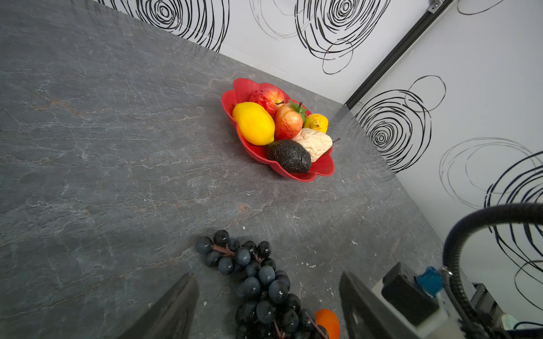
### Should the photographer's focus distance for the red apple at <268, 98> be set farther or nearer compared with that for the smaller orange at <327, 319>?
Farther.

### If the red apple at <268, 98> and the smaller orange at <327, 319> were towed in a line straight toward the camera, would the red apple at <268, 98> be in front?
No.

### If you pan a magnifier upward starting at the photo's bottom edge, which of the red apple at <268, 98> or the smaller orange at <327, 319> does it pass over first?
The smaller orange.

### Which of the smaller orange at <327, 319> or the red apple at <268, 98> has the larger y coordinate if y increases upward in the image?
The red apple.

